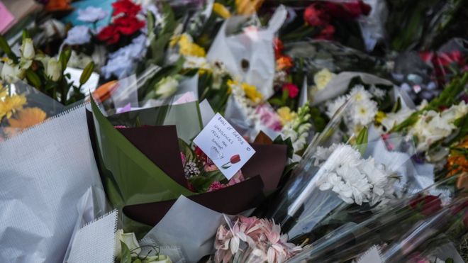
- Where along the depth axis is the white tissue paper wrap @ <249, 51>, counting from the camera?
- About 1.940 meters
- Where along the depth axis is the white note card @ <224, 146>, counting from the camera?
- About 1.272 meters
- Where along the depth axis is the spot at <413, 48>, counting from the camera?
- About 2.155 meters
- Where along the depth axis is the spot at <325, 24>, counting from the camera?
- About 2.141 meters
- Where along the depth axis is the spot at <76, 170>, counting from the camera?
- About 1.236 meters
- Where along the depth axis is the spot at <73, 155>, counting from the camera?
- About 1.232 meters
